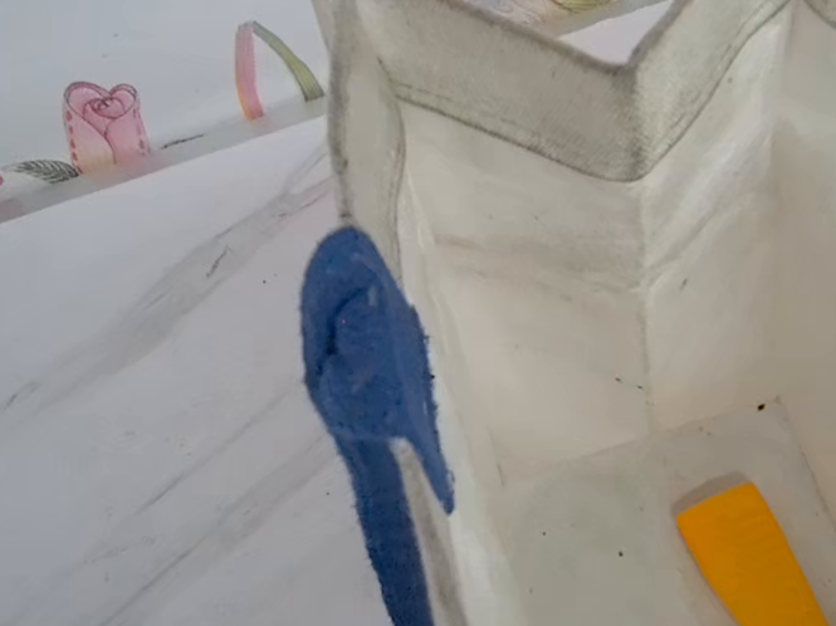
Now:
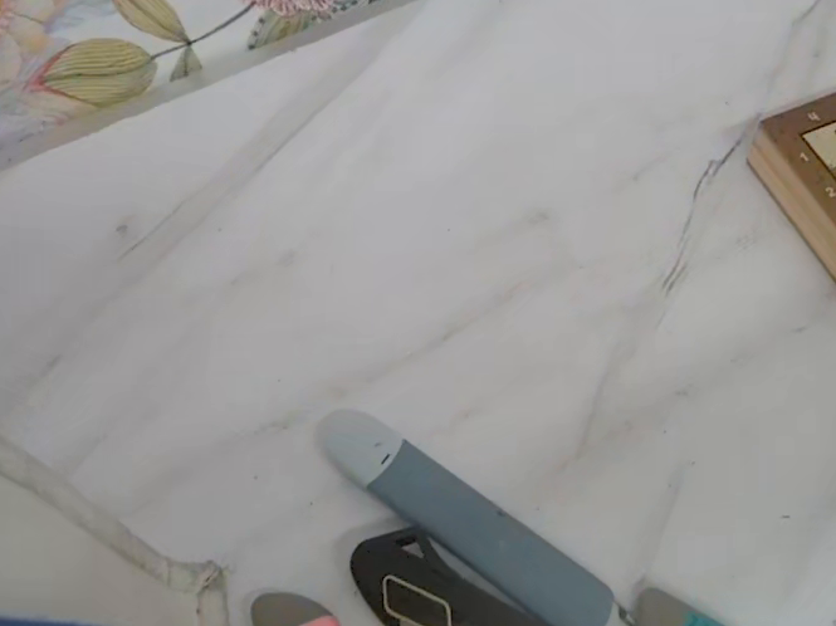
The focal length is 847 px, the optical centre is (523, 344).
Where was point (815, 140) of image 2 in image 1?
out of view
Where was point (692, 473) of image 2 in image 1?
out of view
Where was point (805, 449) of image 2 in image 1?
out of view
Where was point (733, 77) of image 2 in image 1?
out of view
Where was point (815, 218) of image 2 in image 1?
out of view
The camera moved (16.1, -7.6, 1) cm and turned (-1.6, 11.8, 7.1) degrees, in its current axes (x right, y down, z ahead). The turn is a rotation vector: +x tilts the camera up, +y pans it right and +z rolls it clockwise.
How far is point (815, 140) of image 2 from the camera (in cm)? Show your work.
In image 1: out of view, so can't triangulate
Depth ≈ 46.3 cm
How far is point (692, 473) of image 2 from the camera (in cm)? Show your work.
In image 1: out of view, so can't triangulate
Depth ≈ 40.0 cm
